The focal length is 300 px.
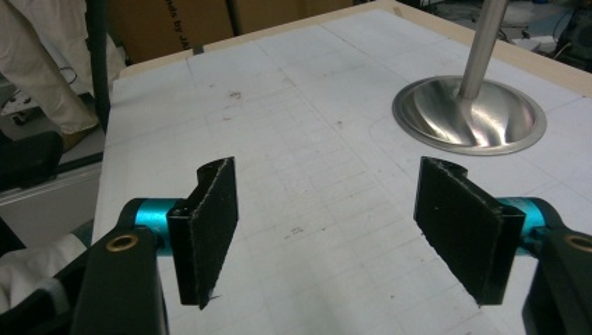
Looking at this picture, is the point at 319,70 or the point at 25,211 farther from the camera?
the point at 25,211

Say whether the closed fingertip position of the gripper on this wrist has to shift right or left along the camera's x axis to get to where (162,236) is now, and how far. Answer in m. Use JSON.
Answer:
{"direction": "left", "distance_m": 0.041}

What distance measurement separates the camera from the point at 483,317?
0.178 meters

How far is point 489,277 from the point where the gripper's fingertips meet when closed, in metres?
0.060

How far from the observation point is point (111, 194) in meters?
0.295

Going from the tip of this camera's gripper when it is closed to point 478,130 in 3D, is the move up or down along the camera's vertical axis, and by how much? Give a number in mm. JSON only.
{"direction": "up", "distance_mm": 42}

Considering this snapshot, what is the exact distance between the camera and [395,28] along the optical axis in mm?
516

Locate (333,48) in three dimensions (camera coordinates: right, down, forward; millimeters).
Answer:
(60, -191, 486)

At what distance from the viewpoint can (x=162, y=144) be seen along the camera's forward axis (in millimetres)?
347

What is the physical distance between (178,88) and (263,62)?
0.135 meters

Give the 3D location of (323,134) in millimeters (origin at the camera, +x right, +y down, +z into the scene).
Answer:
(29, -34, 324)

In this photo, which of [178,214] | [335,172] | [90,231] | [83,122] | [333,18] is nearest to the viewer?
[178,214]

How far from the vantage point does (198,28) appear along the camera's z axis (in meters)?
1.784

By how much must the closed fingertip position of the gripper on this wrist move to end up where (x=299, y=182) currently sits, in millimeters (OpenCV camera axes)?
(-5, 7, 164)

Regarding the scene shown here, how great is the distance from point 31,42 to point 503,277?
1.636m

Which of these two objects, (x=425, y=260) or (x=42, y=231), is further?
(x=42, y=231)

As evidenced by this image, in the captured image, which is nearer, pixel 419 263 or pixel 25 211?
pixel 419 263

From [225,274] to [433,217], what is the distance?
0.554 ft

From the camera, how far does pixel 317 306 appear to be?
0.194 m

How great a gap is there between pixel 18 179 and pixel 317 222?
1.422ft

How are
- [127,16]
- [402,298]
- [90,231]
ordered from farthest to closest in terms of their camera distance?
1. [127,16]
2. [90,231]
3. [402,298]

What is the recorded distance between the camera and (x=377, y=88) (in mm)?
379

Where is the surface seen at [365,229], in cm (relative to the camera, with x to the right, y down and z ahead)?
(5.3, 4.8, 23.2)

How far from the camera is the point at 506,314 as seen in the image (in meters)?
0.178

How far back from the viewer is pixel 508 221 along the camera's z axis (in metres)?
0.063

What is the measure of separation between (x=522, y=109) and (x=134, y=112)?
46.0cm

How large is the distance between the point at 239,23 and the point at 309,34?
145.3 centimetres
